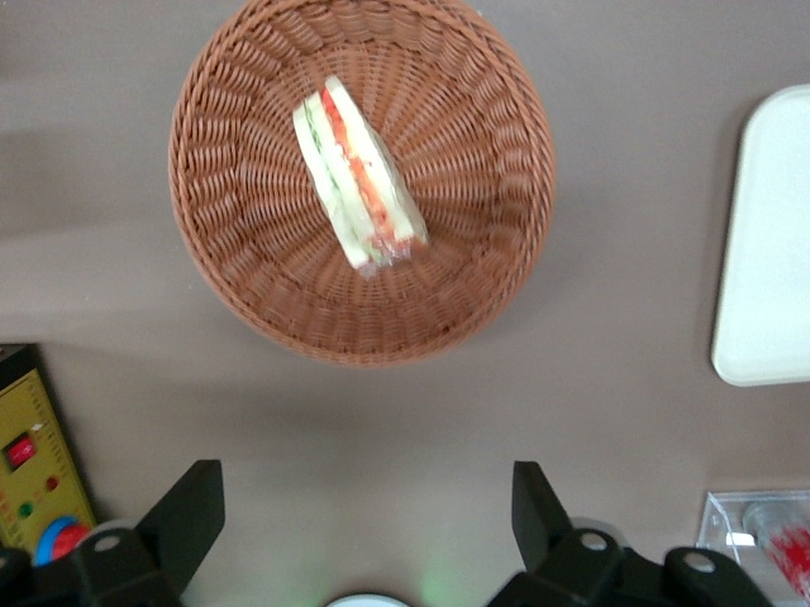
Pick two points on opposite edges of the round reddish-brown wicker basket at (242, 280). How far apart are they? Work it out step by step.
True span: about 29.1 cm
Edges: (170, 182), (553, 182)
Span in pixels = 553 - 170 = 383 px
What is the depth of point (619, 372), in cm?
48.8
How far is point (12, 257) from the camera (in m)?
0.455
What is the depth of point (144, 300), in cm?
47.0
